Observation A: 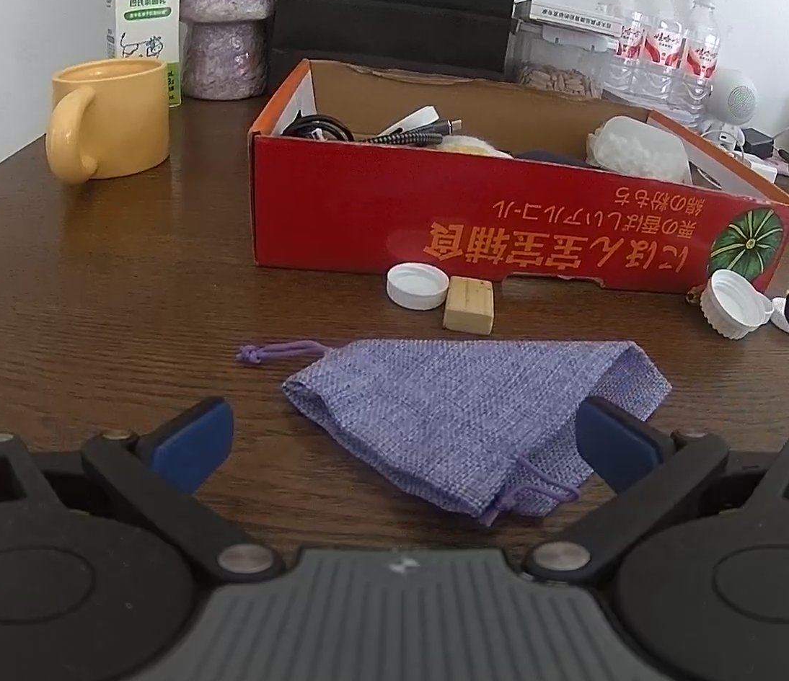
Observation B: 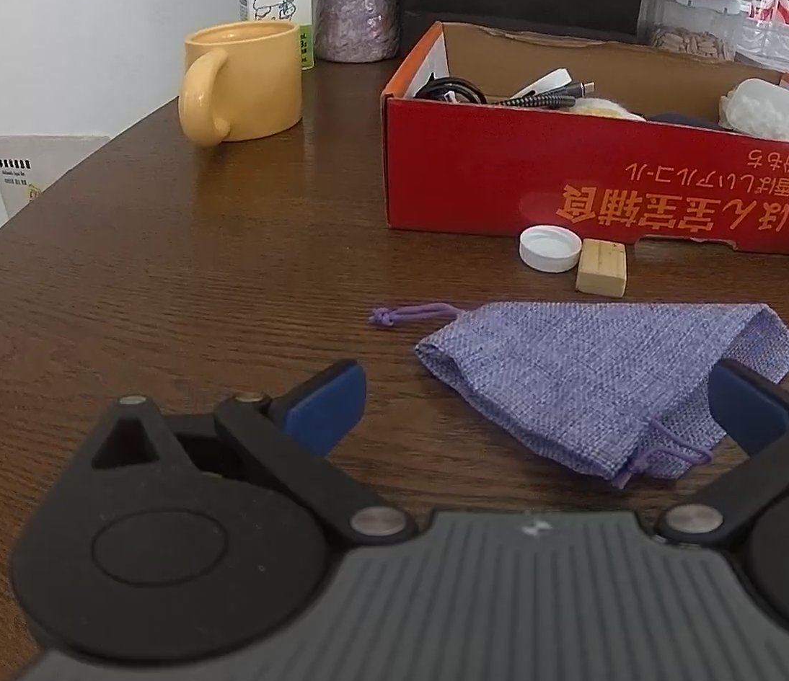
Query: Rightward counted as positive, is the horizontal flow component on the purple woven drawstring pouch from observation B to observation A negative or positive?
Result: Negative
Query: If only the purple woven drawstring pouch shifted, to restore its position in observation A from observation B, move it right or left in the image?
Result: Left
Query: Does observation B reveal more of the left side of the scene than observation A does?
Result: Yes
